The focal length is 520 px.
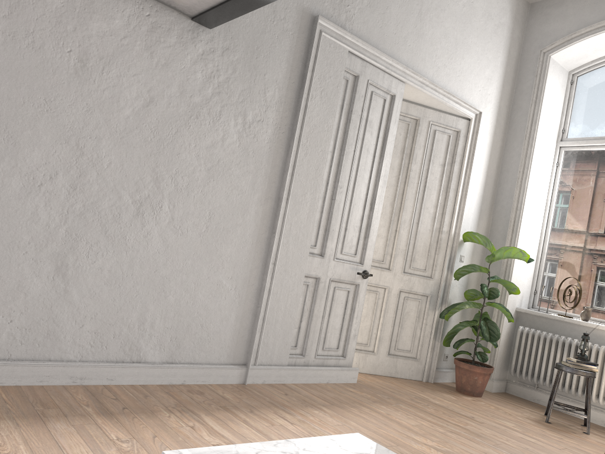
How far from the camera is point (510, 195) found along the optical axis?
586 cm

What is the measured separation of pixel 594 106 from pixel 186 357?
5.13 meters

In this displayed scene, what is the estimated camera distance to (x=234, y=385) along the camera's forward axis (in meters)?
3.91

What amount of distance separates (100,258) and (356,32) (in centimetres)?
279

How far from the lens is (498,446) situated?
12.0 ft

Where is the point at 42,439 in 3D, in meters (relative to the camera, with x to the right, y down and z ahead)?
(-1.18, 0.95, 2.38)

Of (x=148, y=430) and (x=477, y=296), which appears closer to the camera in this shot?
(x=148, y=430)

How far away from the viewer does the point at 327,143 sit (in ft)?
14.3

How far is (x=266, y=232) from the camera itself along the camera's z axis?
13.3 feet

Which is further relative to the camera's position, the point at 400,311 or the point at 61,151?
the point at 400,311

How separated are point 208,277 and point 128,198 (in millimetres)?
810

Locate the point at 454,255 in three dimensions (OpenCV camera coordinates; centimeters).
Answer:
(161, 26, 555)

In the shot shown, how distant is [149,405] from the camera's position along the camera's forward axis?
3113 millimetres

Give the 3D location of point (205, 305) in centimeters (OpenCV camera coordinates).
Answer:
(-70, 53, 377)

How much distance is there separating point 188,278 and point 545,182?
14.2 feet

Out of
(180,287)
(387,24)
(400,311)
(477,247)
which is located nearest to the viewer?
(180,287)

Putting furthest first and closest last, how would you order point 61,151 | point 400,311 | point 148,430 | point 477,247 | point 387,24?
1. point 477,247
2. point 400,311
3. point 387,24
4. point 61,151
5. point 148,430

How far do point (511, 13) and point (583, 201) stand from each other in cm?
224

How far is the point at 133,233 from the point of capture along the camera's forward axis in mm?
3389

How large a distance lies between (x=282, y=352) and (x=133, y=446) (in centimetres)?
186

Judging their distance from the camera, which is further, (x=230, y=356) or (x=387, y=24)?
(x=387, y=24)

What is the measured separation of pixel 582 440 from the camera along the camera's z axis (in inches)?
169

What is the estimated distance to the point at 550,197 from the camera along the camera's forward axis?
5.99 metres
